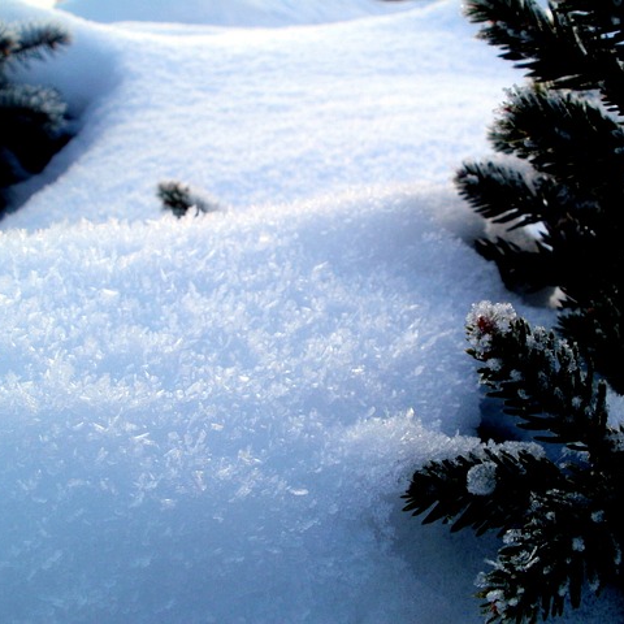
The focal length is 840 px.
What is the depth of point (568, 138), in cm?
46.1
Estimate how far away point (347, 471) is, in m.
0.41
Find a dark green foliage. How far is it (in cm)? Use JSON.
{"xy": [185, 199], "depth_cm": 75.2}
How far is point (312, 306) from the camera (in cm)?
51.2
